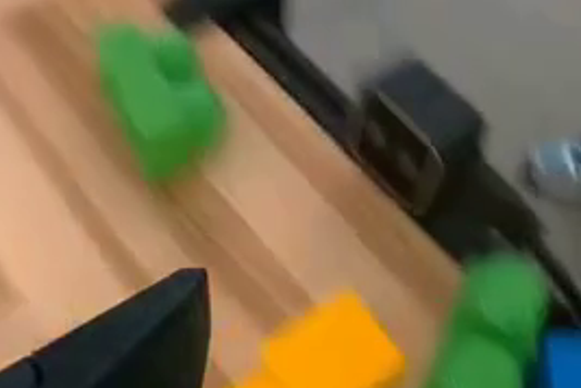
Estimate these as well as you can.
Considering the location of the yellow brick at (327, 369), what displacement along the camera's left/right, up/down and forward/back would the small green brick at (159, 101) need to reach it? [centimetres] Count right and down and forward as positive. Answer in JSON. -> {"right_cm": 6.8, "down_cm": 9.2, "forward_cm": -5.3}
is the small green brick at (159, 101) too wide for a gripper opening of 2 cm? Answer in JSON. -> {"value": true}
